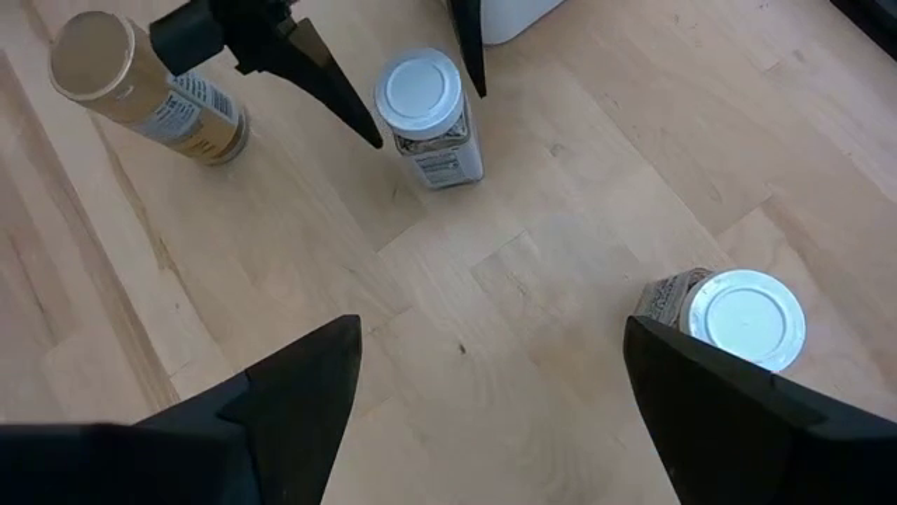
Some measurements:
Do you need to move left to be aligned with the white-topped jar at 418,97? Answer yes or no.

yes

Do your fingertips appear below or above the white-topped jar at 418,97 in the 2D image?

below

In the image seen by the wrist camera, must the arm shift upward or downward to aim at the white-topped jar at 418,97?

up

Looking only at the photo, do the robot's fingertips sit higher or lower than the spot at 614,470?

higher

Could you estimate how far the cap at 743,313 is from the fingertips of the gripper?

13.3 cm

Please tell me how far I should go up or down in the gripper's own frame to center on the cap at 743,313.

down by 3.1 cm

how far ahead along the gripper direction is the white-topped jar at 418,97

14.0 cm

